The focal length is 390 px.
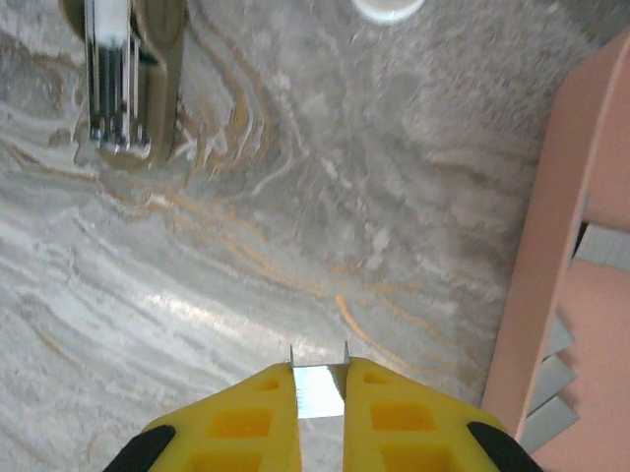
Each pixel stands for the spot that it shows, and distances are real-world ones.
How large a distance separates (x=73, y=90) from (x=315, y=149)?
95 mm

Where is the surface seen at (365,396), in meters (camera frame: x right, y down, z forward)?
(0.009, 0.030, 0.073)

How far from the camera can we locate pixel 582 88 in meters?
0.100

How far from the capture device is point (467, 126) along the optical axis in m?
0.128

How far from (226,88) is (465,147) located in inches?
3.35

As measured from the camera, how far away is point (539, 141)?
0.126m

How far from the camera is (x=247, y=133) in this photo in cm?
13.8

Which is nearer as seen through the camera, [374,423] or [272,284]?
[374,423]

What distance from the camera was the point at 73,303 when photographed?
0.534 feet

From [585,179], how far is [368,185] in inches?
2.59

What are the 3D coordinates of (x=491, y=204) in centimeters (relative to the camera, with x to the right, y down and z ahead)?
(6.0, -1.1, 13.2)

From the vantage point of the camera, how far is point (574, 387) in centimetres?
14.0

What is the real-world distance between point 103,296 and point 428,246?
0.133 meters

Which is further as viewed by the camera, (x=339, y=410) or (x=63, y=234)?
(x=63, y=234)

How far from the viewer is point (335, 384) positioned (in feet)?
0.296

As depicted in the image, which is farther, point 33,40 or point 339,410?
point 33,40

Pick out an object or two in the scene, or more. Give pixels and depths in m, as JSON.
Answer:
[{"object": "staple strip", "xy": [317, 386], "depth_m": 0.091}]

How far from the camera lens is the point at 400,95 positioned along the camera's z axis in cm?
12.9
